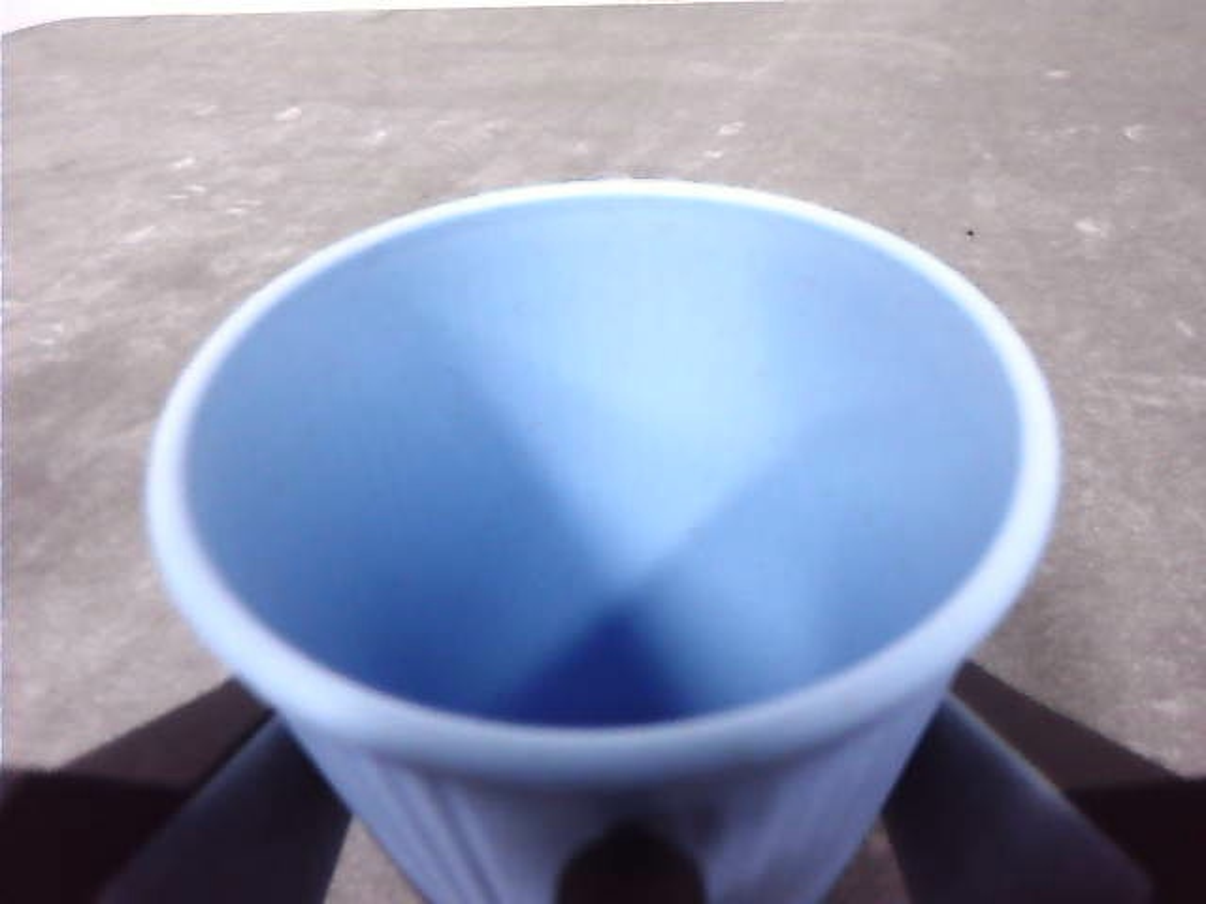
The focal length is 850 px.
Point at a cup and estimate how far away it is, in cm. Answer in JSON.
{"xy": [596, 507], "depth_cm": 12.3}
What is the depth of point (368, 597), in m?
0.103
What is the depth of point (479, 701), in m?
0.128
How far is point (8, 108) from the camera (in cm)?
57.7
